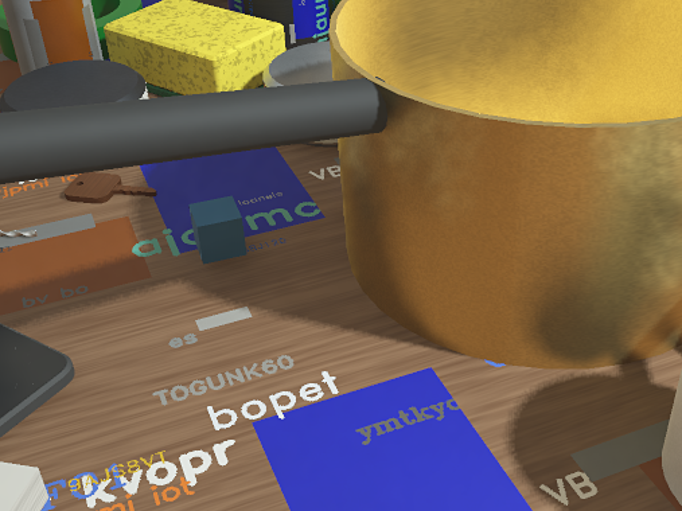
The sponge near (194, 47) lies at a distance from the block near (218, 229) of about 17.8 centimetres.
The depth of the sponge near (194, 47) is 57.9 centimetres.
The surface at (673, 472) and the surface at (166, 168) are 33.2 centimetres apart.
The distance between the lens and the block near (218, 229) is 44.8 centimetres.
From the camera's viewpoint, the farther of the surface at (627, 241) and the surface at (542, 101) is the surface at (542, 101).
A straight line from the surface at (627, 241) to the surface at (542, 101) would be 19.4 centimetres long.
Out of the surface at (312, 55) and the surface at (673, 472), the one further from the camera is the surface at (312, 55).
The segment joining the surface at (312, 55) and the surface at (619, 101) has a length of 19.0 centimetres.
